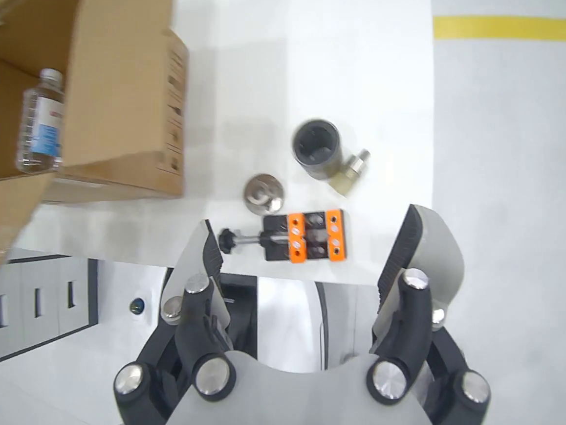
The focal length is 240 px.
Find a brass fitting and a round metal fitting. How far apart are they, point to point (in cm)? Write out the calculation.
Brass fitting: pixel (351, 173), depth: about 28.9 cm
Round metal fitting: pixel (263, 194), depth: about 30.9 cm
Offset across the image: about 11.5 cm
Depth offset = 30.9 - 28.9 = 2.0 cm
Distance = sqrt(offset across the image^2 + depth offset^2) = sqrt(11.5^2 + 2.0^2) = 11.7 cm
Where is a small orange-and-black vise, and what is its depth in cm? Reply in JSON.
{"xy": [307, 236], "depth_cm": 28.5}
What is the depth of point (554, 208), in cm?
76.3
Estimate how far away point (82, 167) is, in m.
0.207
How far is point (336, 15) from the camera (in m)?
0.319
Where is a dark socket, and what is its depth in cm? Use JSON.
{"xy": [316, 149], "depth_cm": 28.1}
